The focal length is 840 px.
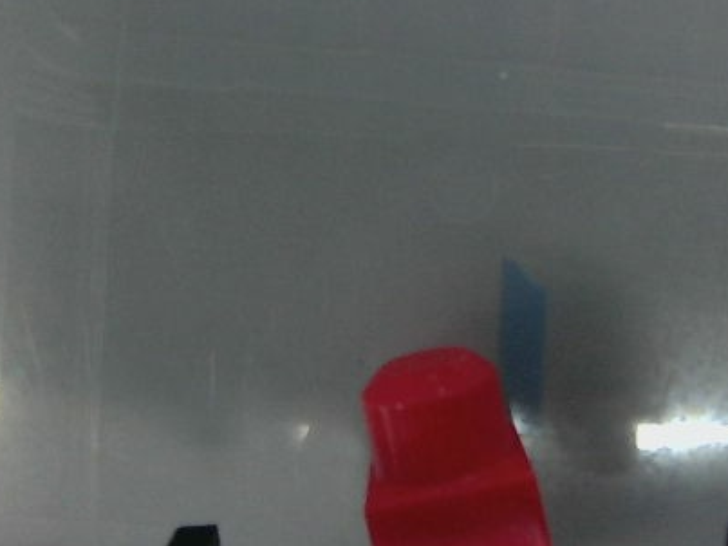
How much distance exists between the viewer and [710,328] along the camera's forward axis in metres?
0.177

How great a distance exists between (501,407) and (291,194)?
0.204 ft

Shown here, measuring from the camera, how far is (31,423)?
0.616 ft

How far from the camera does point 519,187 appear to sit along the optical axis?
0.175m

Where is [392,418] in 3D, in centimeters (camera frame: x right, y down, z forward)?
(0.5, 2.6, 15.1)

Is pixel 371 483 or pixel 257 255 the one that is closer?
pixel 371 483

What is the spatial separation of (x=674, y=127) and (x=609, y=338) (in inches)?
1.85

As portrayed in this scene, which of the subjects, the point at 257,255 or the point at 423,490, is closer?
the point at 423,490

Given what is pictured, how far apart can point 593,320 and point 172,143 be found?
97 mm

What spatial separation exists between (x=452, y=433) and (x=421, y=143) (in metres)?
0.061

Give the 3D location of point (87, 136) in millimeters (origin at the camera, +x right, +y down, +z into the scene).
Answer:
(-58, -29, 178)

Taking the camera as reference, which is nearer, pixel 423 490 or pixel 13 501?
pixel 423 490

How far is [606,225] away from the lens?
175 mm

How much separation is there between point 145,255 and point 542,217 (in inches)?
3.34

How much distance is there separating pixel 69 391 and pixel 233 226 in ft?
0.167

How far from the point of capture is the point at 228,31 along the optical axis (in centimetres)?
17.3

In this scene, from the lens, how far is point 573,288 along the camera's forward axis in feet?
0.581

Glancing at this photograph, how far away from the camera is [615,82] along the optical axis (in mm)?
170

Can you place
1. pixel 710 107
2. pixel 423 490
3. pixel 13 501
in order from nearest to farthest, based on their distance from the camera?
pixel 423 490
pixel 710 107
pixel 13 501

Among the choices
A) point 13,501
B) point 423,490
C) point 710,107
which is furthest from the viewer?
point 13,501

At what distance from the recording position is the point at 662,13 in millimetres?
167

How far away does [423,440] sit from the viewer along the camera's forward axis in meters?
0.150

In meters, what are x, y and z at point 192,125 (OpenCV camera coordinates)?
(-0.036, -0.031, 0.176)
